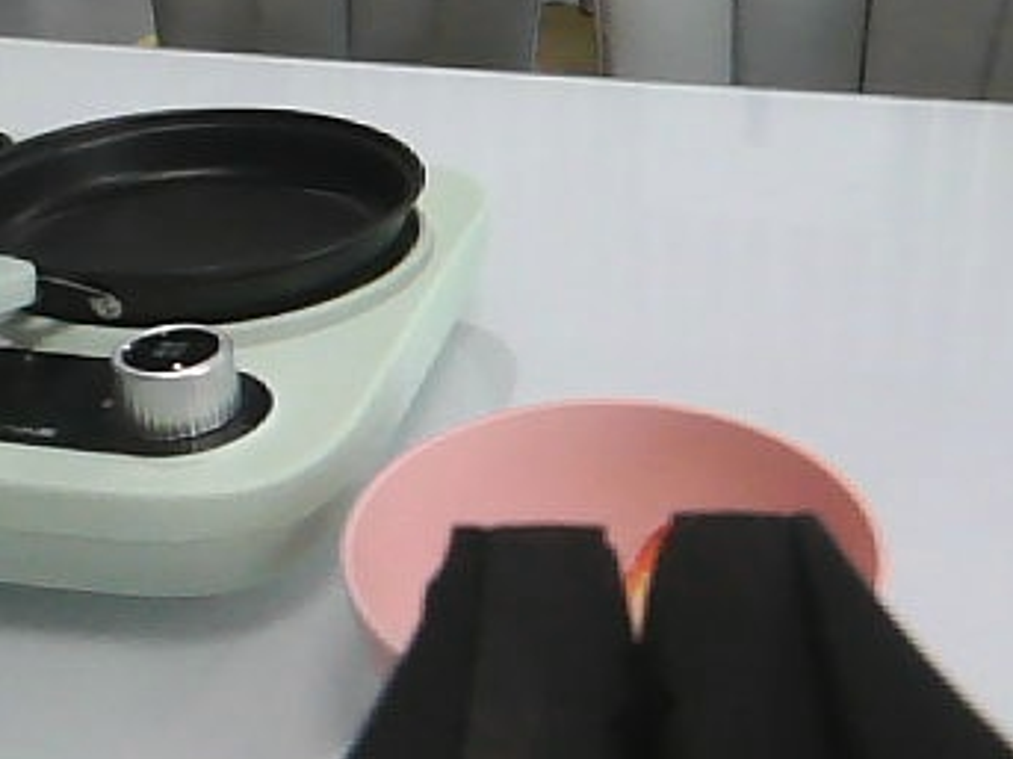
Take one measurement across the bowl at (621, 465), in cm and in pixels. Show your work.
True size ≈ 13.4 cm
Edge pixels: (343, 548), (839, 474)
Size in the image = √((839 − 343)² + (548 − 474)²) = 501 px
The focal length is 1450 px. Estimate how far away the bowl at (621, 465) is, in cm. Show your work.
Depth = focal length × true size / size in the image = 1450 × 13.4 / 501 = 38.8 cm
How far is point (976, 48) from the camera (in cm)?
129.2
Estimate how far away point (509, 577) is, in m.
0.104
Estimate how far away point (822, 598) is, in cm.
9.9
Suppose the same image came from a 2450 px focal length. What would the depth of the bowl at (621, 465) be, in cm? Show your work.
Depth = focal length × true size / size in the image = 2450 × 13.4 / 501 = 65.5 cm
